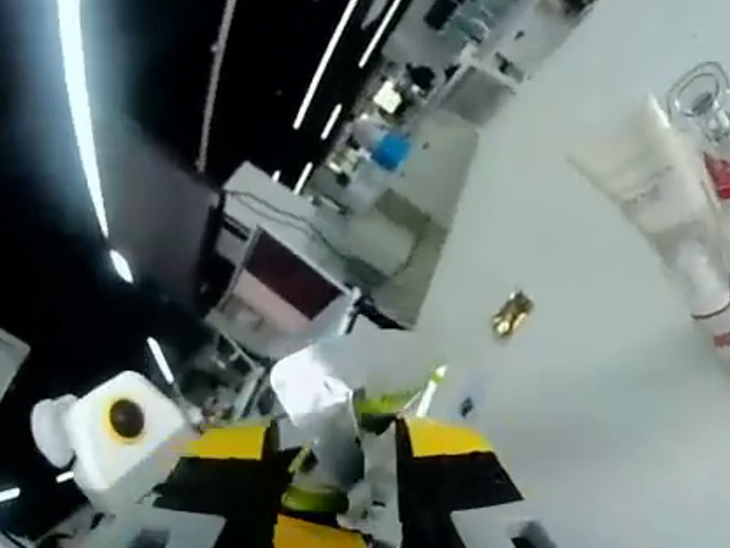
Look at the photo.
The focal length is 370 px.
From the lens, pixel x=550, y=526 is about 215 millimetres away.
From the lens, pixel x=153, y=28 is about 1904 millimetres away.
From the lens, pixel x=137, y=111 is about 2401 millimetres away.
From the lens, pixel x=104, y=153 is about 623 millimetres away.
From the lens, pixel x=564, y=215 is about 467 millimetres away.
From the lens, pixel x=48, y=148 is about 1622 millimetres away.
